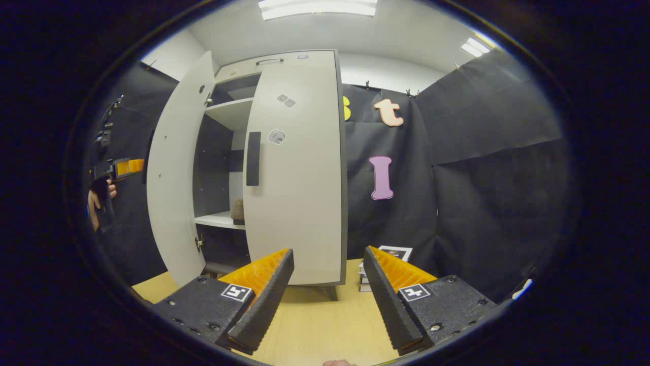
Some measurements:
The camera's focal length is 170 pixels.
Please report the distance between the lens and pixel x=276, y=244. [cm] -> Close to 39.7 cm.
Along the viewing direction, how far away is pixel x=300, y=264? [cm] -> 40.2 cm.
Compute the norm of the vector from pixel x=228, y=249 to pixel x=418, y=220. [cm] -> Straight line: 115.9 cm.
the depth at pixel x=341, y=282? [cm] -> 41.1 cm, roughly.
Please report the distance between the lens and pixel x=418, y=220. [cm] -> Approximately 98.1 cm.
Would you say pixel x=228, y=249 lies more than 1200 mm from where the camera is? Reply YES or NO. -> NO
